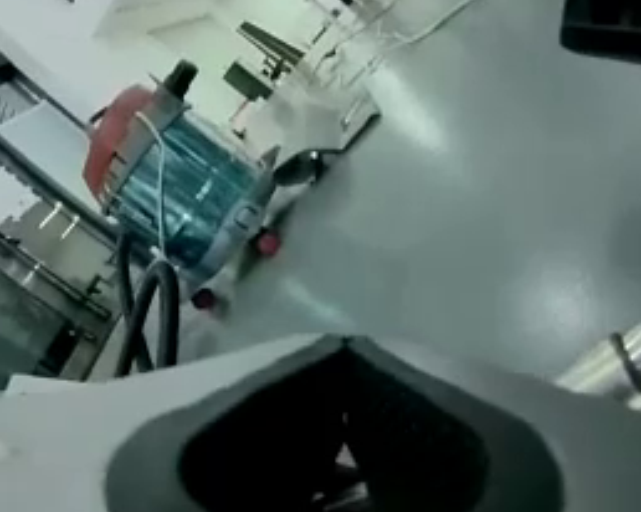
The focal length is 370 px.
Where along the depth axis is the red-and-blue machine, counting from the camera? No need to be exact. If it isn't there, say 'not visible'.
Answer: roughly 71 cm
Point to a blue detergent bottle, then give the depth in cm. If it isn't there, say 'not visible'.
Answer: not visible
